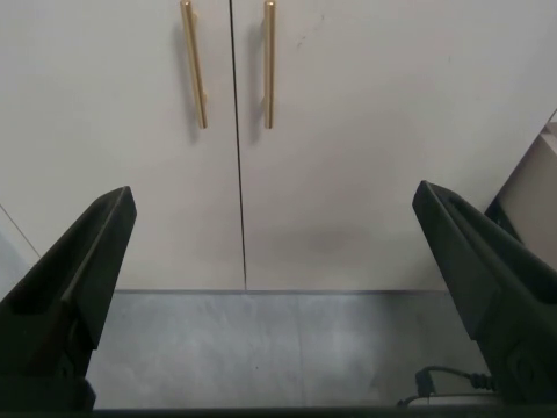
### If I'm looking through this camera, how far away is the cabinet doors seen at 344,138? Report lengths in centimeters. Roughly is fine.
Roughly 48 centimeters.

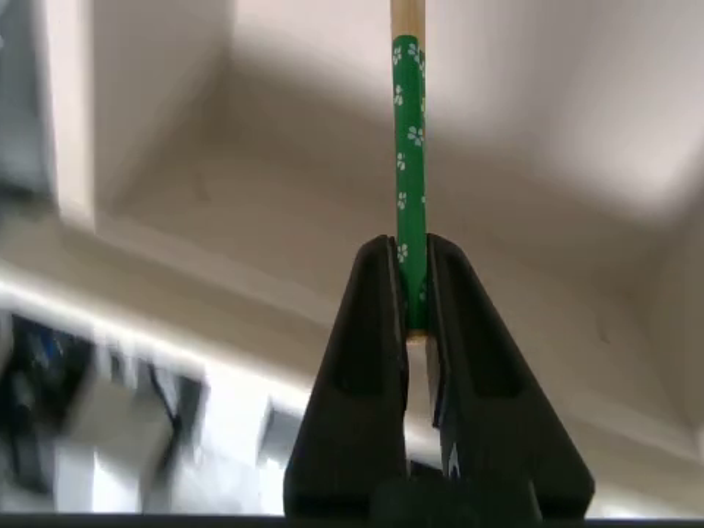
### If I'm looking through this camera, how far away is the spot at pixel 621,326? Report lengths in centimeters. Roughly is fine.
Roughly 30 centimeters.

